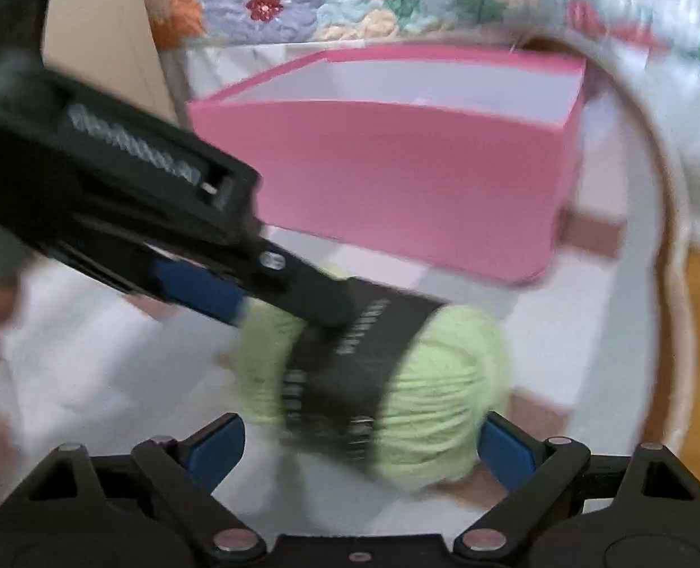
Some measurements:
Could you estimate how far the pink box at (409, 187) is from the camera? Approximately 23.4 centimeters.
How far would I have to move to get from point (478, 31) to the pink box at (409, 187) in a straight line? I'd say 25.9 centimeters.
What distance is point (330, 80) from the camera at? Looks like 42.5 centimeters.
